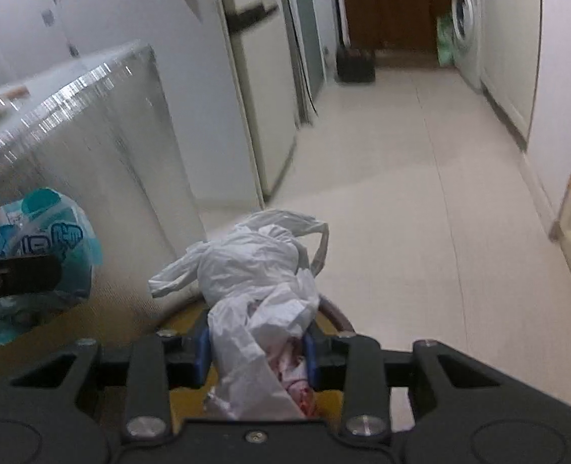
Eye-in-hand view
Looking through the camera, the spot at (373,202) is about 1.36 m away.
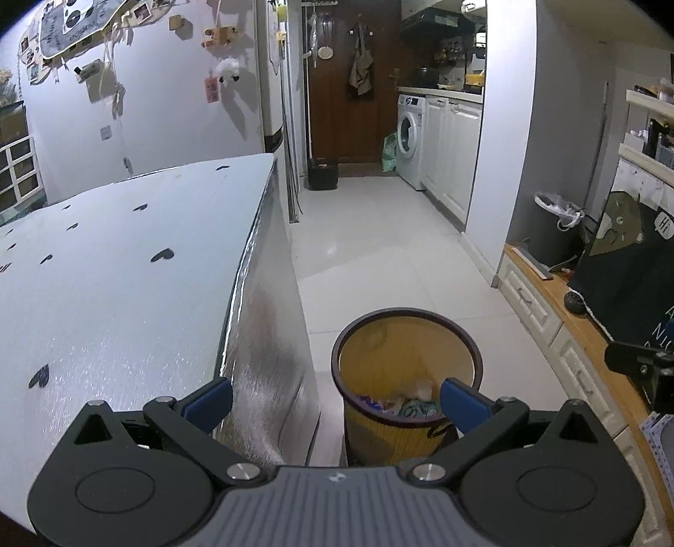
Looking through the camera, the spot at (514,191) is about 1.18 m away.
